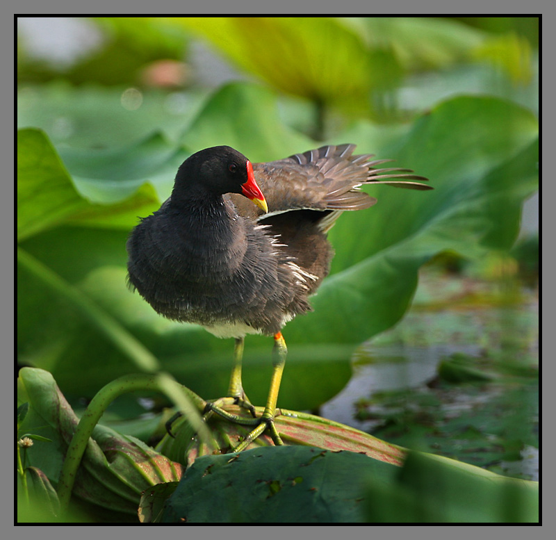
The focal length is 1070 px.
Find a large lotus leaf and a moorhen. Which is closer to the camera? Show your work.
Large lotus leaf: pixel (362, 265), depth ≈ 85.4 cm
Moorhen: pixel (250, 247), depth ≈ 73.4 cm
Compare the depths: 73.4 < 85.4
Closer to the camera: moorhen
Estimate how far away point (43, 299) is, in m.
0.88
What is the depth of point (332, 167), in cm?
80.0
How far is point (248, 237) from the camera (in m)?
0.74
